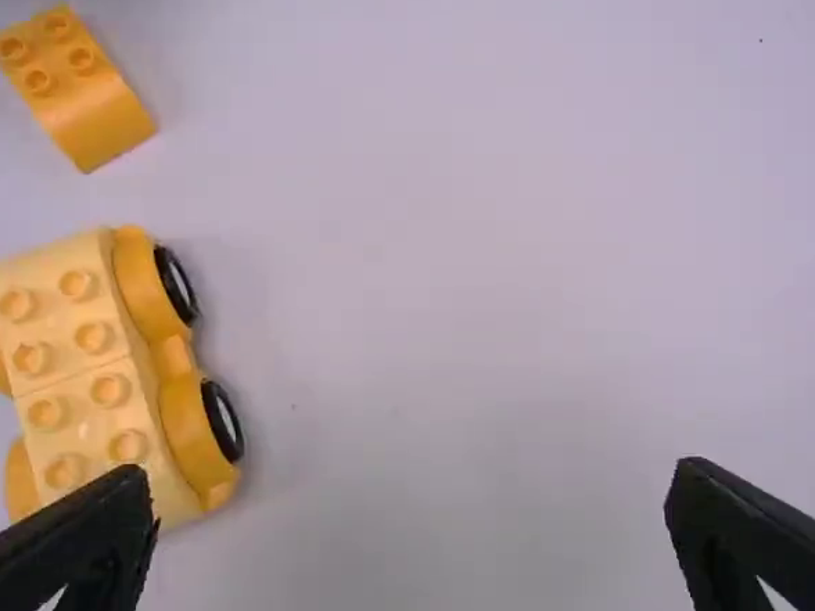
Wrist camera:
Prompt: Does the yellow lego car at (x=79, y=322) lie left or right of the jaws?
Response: Left

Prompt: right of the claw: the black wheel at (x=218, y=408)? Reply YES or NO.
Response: NO

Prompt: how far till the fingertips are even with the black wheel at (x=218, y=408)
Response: 6.2 cm

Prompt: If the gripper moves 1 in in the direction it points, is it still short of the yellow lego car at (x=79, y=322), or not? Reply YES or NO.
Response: YES

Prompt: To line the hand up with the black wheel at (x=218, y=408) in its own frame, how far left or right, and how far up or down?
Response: Left 5.9 cm; down 3.0 cm

